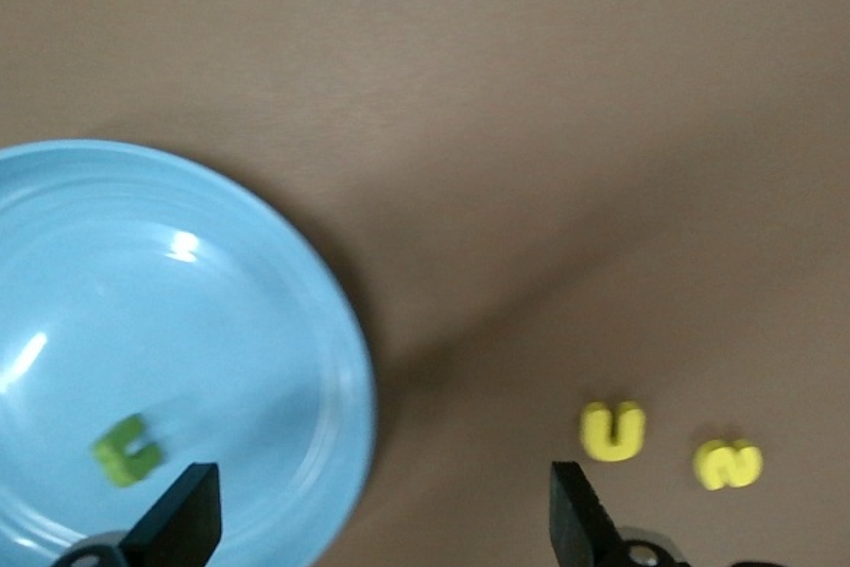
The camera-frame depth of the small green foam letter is 0.22 m.
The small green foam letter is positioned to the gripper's left.
